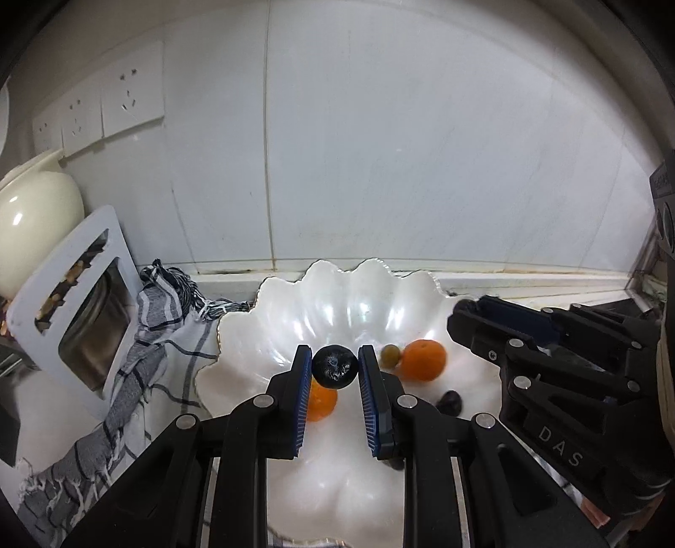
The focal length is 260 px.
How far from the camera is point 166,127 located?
184 mm

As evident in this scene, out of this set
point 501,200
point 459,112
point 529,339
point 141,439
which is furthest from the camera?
point 501,200

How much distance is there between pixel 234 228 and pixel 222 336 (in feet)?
0.426

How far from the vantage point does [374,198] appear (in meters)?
0.265

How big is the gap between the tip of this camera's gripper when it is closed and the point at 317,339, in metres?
0.142

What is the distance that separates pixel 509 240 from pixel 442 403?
0.258 m

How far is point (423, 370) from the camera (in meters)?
0.229

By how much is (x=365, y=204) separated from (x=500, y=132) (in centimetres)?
18.6

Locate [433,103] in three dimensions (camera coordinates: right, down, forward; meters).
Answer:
(0.098, -0.180, 0.196)

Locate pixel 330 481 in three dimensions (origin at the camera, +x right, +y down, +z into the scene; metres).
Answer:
(-0.003, 0.156, 0.165)

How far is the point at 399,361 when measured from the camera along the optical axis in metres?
0.249

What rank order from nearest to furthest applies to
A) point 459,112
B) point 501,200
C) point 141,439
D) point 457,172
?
point 141,439 < point 459,112 < point 457,172 < point 501,200

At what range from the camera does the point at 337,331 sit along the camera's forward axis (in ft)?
0.918

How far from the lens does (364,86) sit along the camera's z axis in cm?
18.6

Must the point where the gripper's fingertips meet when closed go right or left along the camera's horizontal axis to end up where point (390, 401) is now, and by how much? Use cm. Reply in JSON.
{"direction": "right", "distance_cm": 1.9}

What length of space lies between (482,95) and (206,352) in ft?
1.379

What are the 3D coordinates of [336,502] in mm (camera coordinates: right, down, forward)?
(1, 164, 146)

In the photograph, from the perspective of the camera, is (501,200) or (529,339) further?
(501,200)

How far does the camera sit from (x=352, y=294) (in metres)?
0.292

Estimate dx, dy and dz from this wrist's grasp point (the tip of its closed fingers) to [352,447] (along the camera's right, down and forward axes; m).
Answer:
(0.016, 0.106, 0.063)

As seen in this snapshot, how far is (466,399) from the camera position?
21.7 centimetres

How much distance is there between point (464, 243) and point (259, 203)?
0.261 meters

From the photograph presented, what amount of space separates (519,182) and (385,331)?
0.859 feet

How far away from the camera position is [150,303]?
25.0 cm

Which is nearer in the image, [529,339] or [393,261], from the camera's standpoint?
[529,339]

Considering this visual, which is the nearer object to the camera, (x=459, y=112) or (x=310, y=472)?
(x=310, y=472)

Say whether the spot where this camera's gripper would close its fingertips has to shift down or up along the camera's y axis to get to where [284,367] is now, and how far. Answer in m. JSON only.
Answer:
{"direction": "down", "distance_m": 0.044}
